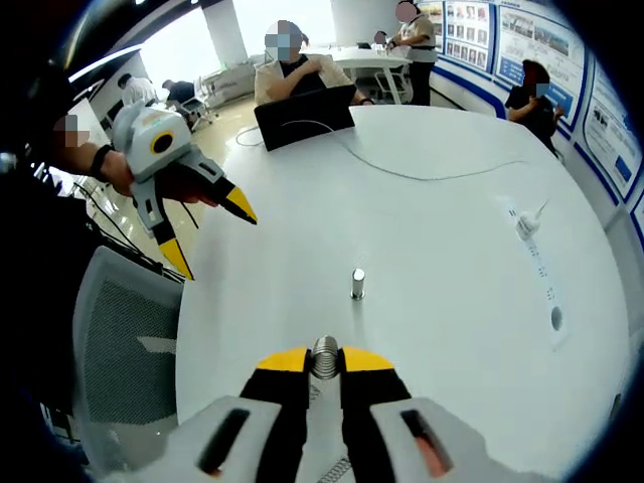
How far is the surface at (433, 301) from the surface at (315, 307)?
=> Around 145 mm.
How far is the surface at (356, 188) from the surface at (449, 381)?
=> Around 316 mm.
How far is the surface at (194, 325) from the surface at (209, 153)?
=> Around 2490 mm.
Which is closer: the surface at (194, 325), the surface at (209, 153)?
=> The surface at (194, 325) is nearer.
